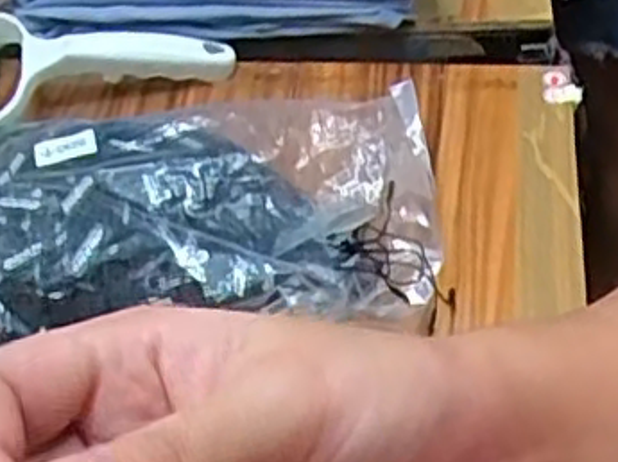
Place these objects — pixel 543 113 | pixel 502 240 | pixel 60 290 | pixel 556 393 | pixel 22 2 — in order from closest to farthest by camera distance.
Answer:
1. pixel 556 393
2. pixel 60 290
3. pixel 502 240
4. pixel 543 113
5. pixel 22 2

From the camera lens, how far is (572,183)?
22.17 inches

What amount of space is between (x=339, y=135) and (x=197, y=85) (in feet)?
0.505

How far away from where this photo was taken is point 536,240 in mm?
537

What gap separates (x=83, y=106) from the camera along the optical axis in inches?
25.65

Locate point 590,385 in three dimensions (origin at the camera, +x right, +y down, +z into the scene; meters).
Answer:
(0.079, 0.043, 0.280)

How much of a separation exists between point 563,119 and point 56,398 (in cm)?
46.9

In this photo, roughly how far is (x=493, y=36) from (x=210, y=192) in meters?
0.257

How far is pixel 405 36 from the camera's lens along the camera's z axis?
65.5cm

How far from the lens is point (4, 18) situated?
66.5cm

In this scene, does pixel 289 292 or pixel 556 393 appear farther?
pixel 289 292

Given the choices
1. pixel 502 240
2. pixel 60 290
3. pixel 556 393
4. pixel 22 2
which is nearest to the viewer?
pixel 556 393

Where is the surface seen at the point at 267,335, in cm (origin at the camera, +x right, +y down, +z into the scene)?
(-0.8, 2.2, 21.2)

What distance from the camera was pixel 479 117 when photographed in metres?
0.610

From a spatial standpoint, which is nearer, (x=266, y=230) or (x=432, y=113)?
(x=266, y=230)

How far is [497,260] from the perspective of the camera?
52.9 cm

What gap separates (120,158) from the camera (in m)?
0.503

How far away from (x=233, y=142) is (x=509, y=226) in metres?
0.156

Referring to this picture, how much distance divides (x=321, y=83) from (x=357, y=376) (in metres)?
0.461

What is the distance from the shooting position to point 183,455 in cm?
17.9

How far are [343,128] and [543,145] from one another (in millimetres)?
132

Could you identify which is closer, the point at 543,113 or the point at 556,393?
the point at 556,393

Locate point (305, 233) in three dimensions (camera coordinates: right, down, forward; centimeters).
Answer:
(-0.2, 0.1, 50.0)
